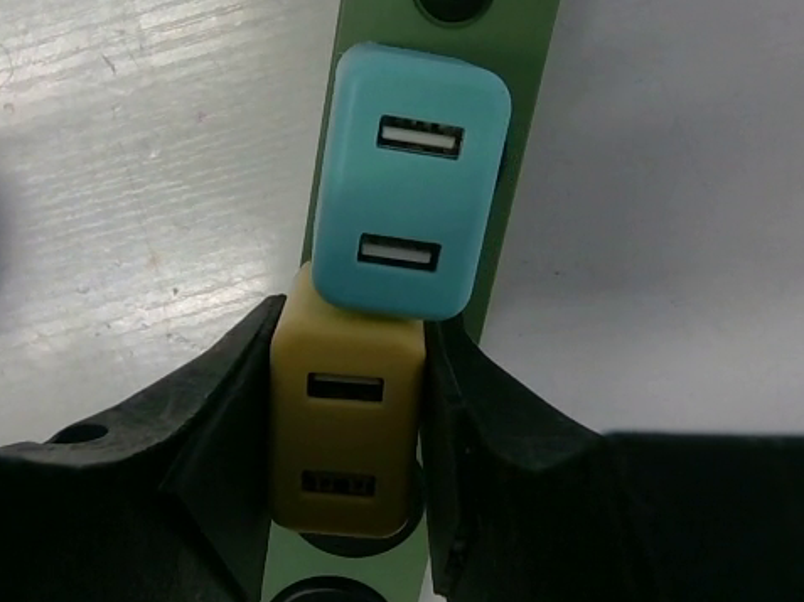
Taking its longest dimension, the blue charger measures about 1.6 inches.
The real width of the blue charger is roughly 1.0 inches.
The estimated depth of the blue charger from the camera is 3.9 inches.
